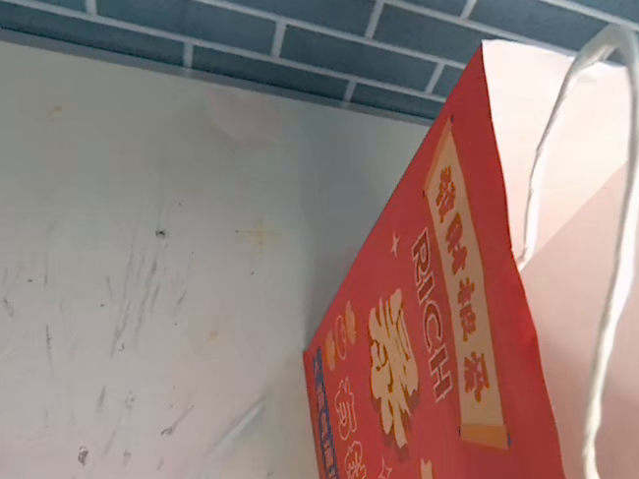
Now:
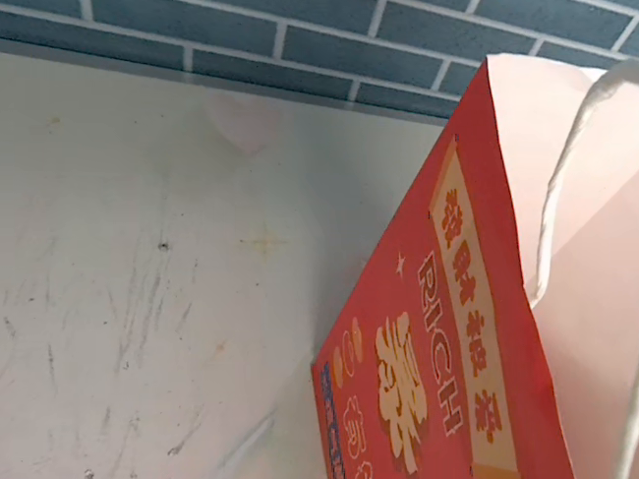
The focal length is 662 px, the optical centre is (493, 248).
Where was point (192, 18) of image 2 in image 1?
[194, 14]
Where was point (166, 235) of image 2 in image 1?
[163, 223]
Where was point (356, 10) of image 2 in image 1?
[354, 11]
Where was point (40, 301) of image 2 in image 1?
[39, 283]
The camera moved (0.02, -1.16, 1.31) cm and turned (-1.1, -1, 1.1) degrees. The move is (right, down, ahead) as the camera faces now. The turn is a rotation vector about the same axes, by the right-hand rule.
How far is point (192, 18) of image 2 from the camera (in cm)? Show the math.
Same point in image 1: (194, 14)
Lens distortion: small, but non-square pixels can throw off triangulation
Depth ≈ 45.5 cm
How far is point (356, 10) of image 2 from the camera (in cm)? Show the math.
Same point in image 1: (354, 11)
Lens distortion: small, but non-square pixels can throw off triangulation
Depth ≈ 46.5 cm
